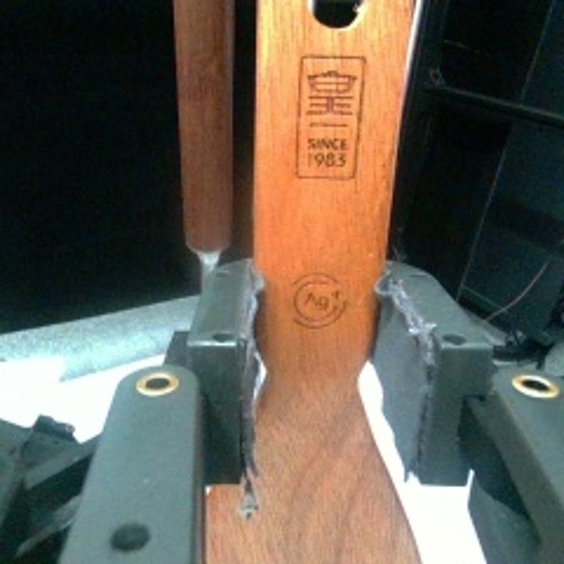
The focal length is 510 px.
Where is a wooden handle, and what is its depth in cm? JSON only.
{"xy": [207, 137], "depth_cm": 16.8}
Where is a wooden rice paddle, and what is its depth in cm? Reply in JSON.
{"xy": [330, 74], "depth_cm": 8.5}
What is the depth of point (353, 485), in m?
0.098
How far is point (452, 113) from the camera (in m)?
1.292
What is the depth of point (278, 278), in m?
0.096
